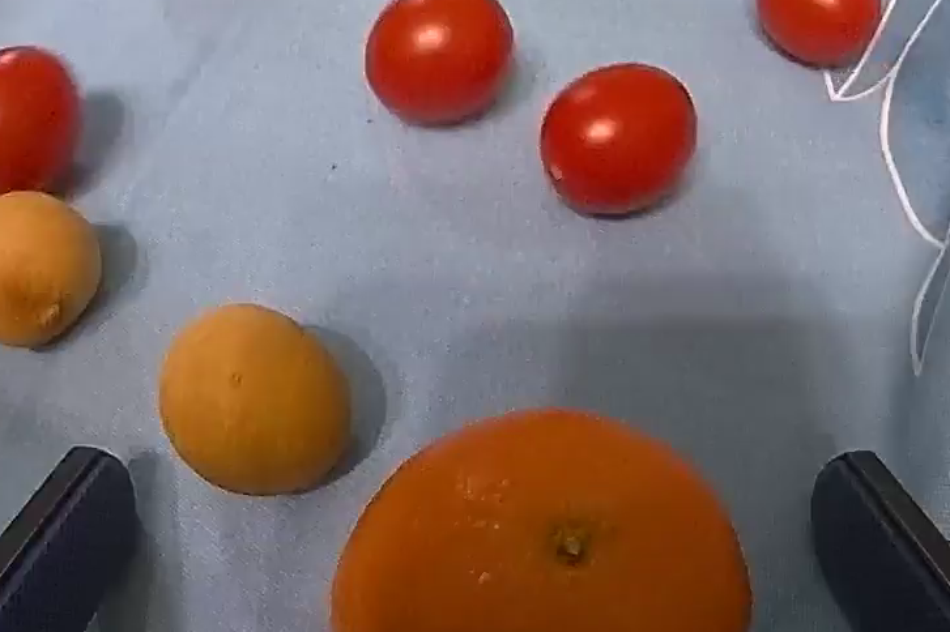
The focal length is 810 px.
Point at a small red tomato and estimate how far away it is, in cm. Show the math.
Location: (617, 128)
Edge pixels: (540, 139), (695, 139)
Size in pixels = 695 - 540 = 155 px
Real size ~ 2.7 cm
Distance from the camera = focal length * real size / size in pixels = 810 * 2.7 / 155 = 14.1 cm
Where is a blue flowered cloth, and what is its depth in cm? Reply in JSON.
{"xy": [908, 257], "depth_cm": 13.7}
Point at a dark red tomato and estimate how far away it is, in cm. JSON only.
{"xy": [15, 111], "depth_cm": 12.6}
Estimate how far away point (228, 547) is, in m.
0.104
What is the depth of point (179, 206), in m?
0.145
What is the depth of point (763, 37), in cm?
18.0
